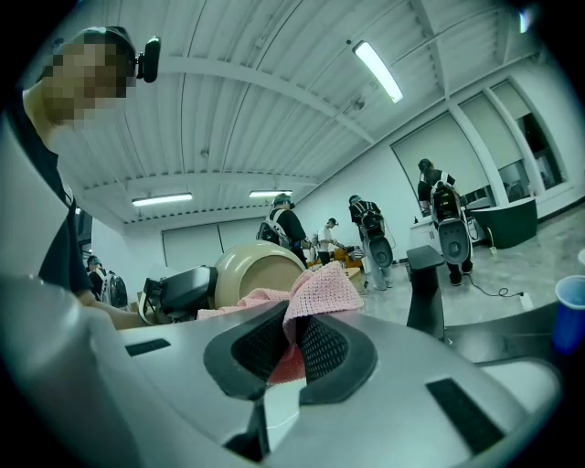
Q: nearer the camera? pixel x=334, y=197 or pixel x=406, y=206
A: Looks like pixel x=406, y=206.
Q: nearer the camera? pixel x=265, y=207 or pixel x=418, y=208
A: Looks like pixel x=418, y=208.
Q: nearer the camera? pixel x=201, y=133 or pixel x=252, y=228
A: Looks like pixel x=201, y=133.
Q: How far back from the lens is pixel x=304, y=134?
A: Looks like 7.2 ft.
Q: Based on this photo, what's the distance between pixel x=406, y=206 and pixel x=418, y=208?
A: Approximately 0.9 ft.
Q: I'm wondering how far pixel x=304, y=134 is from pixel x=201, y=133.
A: About 5.6 ft apart.
